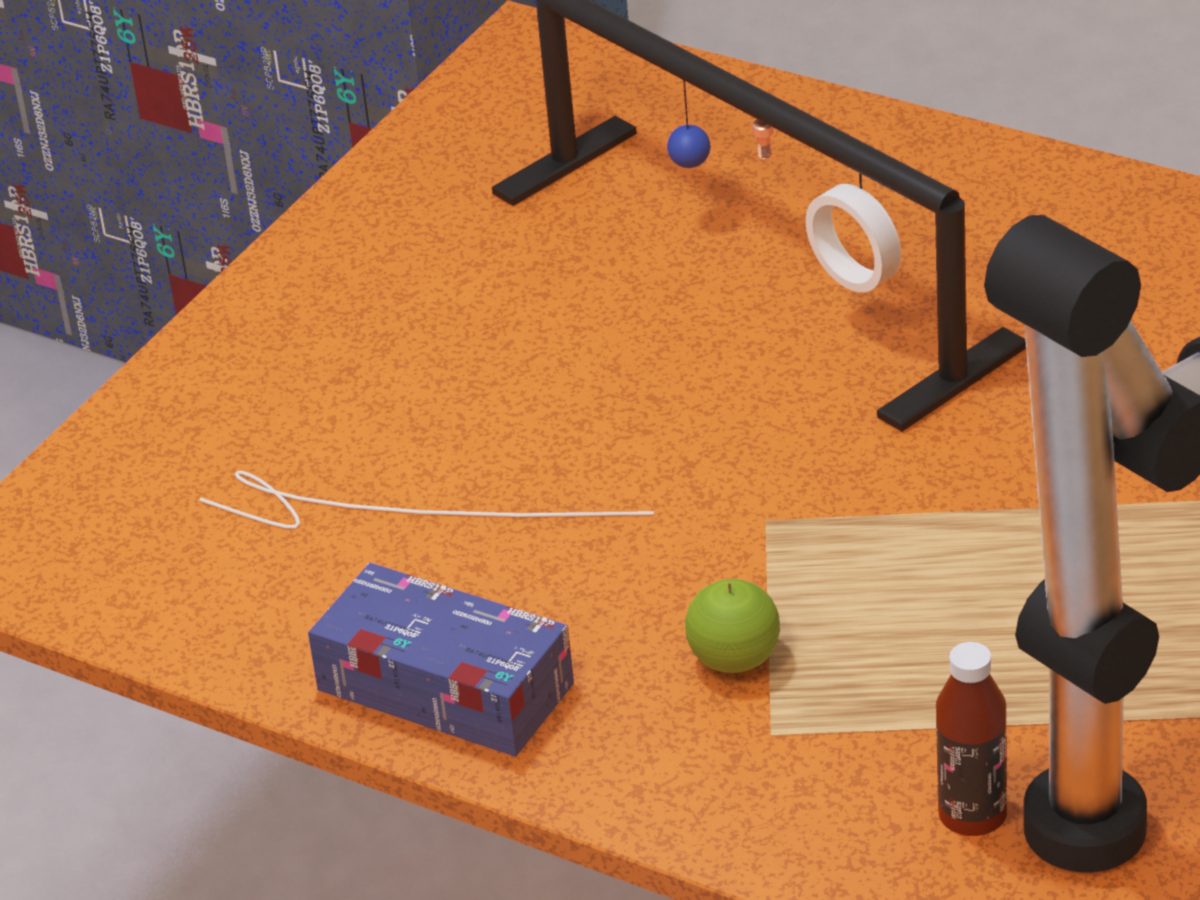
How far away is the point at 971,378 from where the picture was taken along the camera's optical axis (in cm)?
320.7

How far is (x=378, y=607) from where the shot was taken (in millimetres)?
2948

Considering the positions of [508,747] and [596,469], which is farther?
[596,469]

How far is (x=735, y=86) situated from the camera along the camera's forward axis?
3241mm

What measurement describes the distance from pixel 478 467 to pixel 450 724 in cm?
33.5

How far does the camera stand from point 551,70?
3442mm

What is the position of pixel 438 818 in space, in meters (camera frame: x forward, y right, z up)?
(4.049, -0.177, -0.404)

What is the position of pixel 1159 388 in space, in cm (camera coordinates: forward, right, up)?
(251.9, 38.2, 4.2)

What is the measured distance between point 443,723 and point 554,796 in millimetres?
118

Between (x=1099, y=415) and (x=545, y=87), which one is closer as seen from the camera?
(x=1099, y=415)

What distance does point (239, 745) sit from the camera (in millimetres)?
4163

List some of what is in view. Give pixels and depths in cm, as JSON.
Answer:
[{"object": "bottle", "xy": [971, 745], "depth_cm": 273.0}]

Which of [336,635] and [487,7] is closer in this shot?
[336,635]

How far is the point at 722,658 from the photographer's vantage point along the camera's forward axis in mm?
2913

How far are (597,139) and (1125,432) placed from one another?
109.7cm

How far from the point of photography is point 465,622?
292.6 centimetres

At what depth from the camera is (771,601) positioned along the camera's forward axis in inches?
115.34

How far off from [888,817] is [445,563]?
0.48m
